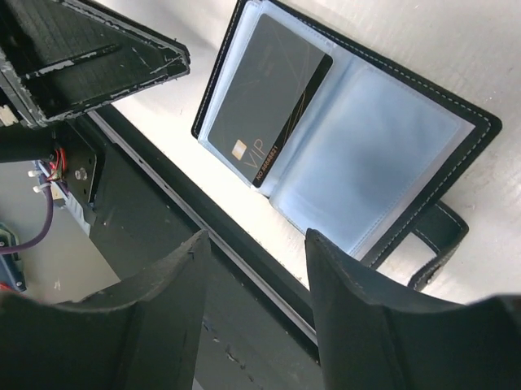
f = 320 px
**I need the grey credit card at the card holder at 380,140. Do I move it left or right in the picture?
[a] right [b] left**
[a] right

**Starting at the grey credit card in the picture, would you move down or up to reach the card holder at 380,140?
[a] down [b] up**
[a] down

